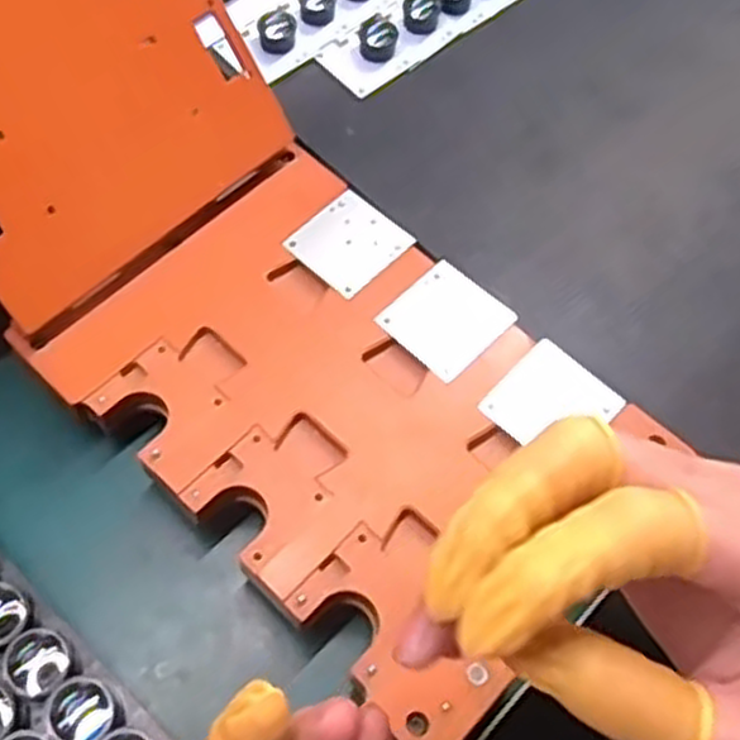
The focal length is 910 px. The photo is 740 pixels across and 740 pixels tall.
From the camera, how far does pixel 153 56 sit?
0.391 metres

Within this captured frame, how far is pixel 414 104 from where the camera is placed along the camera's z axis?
51.6 centimetres

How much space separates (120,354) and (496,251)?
195 mm

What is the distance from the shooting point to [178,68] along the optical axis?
399 millimetres

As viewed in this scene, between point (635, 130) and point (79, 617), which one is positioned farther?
point (635, 130)

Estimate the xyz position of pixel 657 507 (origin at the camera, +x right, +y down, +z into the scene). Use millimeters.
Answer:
(61, 29, 201)

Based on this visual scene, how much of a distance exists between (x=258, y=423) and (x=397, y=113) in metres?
0.221

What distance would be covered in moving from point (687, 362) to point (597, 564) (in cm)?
25.7

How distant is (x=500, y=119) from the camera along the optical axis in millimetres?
519

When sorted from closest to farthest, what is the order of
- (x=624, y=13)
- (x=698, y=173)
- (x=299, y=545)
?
1. (x=299, y=545)
2. (x=698, y=173)
3. (x=624, y=13)

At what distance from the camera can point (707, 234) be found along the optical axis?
47.5 cm

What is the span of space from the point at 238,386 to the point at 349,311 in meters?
0.061

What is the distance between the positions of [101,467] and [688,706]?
0.886ft

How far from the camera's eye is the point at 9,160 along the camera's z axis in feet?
1.189

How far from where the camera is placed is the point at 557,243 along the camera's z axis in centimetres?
46.6

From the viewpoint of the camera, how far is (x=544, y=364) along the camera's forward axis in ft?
1.318

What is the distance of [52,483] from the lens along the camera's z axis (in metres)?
0.395

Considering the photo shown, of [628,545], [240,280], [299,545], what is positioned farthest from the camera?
[240,280]

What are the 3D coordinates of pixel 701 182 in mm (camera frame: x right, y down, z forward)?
(175, -100, 489)

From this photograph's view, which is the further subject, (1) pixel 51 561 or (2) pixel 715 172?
(2) pixel 715 172

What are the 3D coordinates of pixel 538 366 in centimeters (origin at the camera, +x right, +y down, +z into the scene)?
(7.3, -0.2, 40.1)

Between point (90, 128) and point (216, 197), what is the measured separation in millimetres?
65

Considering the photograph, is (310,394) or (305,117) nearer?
(310,394)
